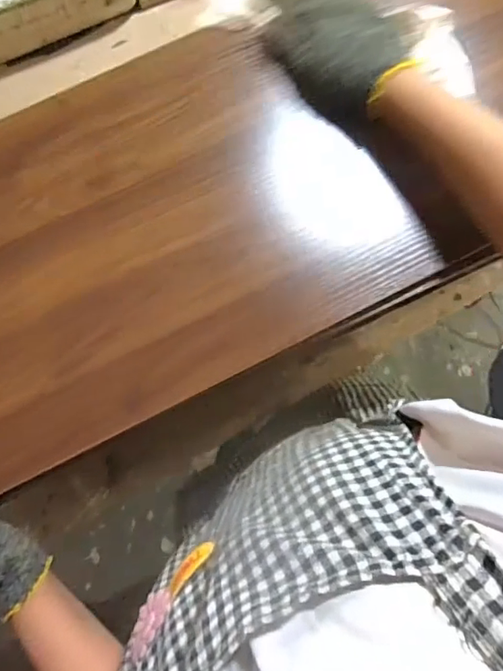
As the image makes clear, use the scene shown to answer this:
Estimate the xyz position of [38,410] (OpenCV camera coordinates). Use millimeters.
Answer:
(-180, 62, 419)

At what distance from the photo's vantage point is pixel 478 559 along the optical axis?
206mm

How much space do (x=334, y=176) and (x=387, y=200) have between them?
5.2 centimetres

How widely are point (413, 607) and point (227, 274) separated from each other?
0.978ft

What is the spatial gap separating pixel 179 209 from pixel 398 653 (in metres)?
0.360

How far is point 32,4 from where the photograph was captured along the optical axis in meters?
0.579

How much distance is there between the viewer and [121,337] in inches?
16.85

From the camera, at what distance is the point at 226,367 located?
44.2 centimetres

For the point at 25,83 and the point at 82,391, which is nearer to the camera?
the point at 82,391

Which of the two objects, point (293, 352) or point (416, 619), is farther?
point (293, 352)

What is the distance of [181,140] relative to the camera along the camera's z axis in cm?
45.6

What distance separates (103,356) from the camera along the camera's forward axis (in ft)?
1.396

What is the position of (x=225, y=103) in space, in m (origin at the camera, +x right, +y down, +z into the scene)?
(-0.025, -0.224, 0.456)

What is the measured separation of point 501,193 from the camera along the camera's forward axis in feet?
1.229

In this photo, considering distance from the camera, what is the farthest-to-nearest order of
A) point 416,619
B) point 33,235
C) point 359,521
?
1. point 33,235
2. point 359,521
3. point 416,619

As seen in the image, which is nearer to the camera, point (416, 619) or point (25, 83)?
point (416, 619)

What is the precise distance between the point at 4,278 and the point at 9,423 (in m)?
0.124

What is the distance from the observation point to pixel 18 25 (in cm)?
59.4

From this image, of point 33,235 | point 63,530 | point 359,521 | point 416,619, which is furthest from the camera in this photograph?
point 63,530

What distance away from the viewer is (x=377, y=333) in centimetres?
61.1

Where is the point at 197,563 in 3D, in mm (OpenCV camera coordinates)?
(-35, 140, 330)

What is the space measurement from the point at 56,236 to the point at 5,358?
11.4cm

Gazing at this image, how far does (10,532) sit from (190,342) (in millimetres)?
217
